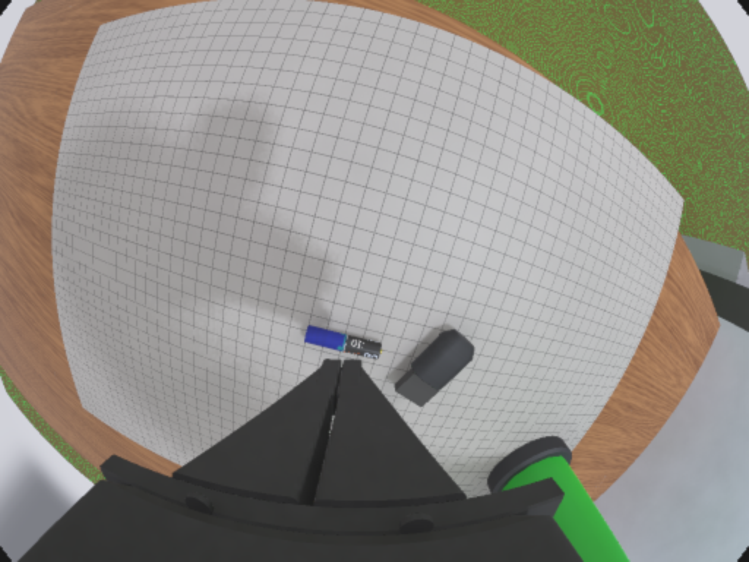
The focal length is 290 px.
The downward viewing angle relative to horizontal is 74 degrees.
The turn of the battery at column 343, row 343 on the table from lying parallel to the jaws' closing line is 15 degrees.
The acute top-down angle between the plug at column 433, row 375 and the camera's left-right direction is 50 degrees.
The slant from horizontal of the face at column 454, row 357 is 1 degree.
